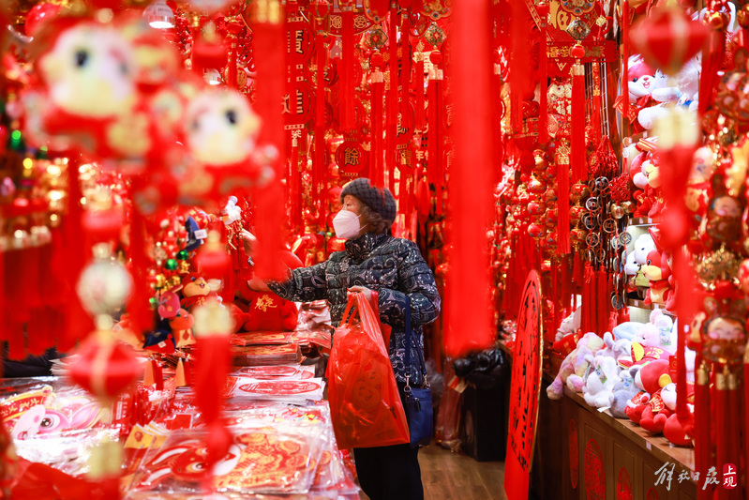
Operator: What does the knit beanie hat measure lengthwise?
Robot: Around 0.24m.
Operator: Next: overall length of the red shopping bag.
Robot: Around 0.60m.
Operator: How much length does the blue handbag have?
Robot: Around 0.62m.
